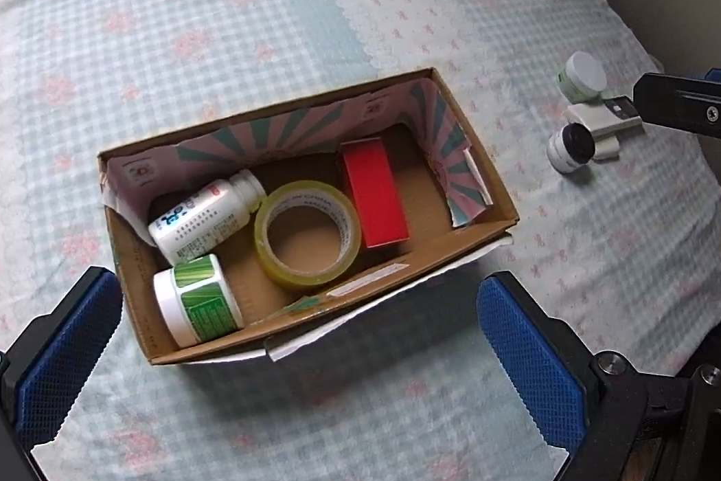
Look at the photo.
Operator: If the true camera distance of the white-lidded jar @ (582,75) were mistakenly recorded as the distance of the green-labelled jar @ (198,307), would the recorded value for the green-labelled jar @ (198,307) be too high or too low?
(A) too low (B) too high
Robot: B
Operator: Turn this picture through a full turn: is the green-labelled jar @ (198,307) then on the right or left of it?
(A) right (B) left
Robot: B
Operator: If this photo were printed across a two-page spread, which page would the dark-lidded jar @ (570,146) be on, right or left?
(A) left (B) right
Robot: B
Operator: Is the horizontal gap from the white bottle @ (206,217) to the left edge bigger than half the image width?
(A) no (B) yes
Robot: A
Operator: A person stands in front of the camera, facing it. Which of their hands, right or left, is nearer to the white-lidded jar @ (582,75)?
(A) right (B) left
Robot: B
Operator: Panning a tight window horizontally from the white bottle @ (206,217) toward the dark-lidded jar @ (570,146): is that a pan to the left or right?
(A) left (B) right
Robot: B
